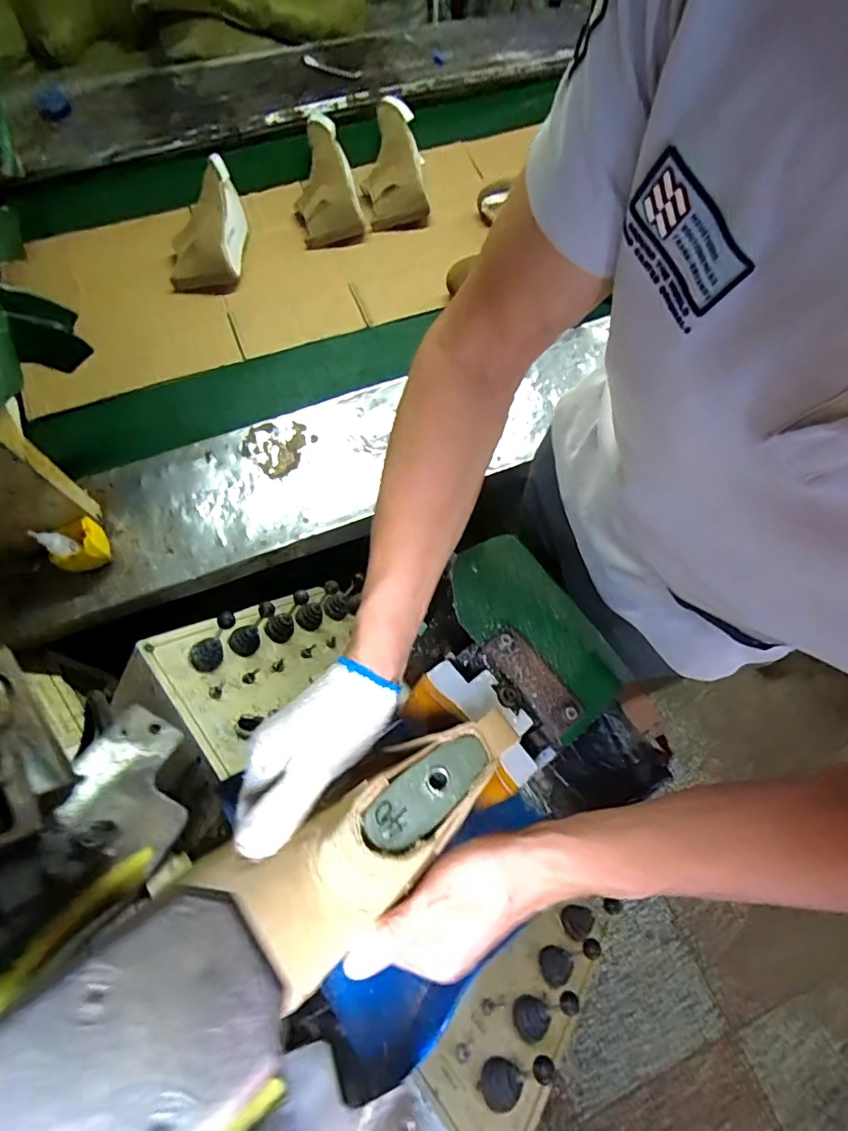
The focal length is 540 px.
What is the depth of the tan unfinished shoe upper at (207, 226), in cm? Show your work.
Edge pixels: (217, 154), (192, 294)
Actual size ~ 28.2 cm
Apparent size = sqrt((217 - 192)**2 + (294 - 154)**2) = 142 px
Distance from the camera = focal length * actual size / apparent size = 540 * 28.2 / 142 = 107.2 cm
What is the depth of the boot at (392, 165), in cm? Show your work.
Edge pixels: (382, 99), (401, 230)
Actual size ~ 27.1 cm
Apparent size = sqrt((401 - 382)**2 + (230 - 99)**2) = 132 px
Distance from the camera = focal length * actual size / apparent size = 540 * 27.1 / 132 = 110.9 cm
